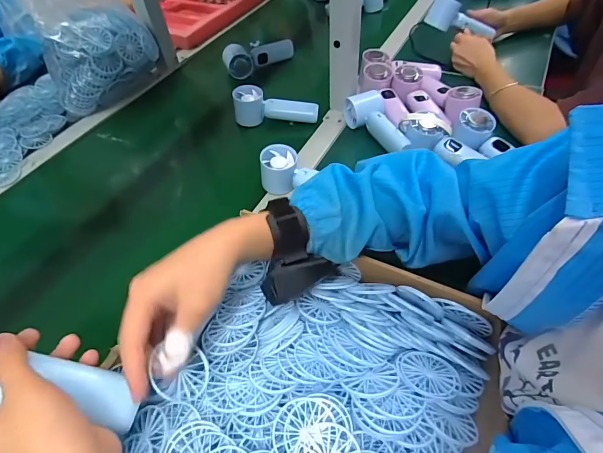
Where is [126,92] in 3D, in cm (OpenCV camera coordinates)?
(-36.9, -28.3, 76.4)

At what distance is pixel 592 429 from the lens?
0.496 ft

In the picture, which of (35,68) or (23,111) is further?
(35,68)

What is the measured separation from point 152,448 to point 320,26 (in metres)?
1.15

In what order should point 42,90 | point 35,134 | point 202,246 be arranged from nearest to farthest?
1. point 202,246
2. point 35,134
3. point 42,90

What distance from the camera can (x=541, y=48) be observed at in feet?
2.60

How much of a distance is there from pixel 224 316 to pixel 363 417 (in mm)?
161

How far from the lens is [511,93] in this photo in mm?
606

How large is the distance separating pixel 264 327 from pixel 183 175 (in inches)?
29.33

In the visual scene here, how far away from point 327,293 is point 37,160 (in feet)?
1.99

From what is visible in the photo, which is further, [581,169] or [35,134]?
[35,134]

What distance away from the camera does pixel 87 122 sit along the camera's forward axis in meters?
0.74

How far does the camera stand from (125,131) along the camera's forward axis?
0.81 metres

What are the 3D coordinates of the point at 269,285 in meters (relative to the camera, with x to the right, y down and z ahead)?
(-0.030, 0.054, 0.334)

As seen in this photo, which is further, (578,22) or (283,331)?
(578,22)

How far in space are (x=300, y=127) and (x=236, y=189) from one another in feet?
1.37

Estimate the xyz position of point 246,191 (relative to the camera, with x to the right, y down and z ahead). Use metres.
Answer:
(-0.160, -0.102, 1.056)

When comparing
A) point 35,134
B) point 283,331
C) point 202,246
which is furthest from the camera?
point 35,134

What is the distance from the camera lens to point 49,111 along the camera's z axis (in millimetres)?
742

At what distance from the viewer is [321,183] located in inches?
14.26

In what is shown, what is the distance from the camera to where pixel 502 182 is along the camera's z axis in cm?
29.5

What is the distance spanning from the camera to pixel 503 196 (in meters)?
0.30

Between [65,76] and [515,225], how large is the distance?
801 millimetres
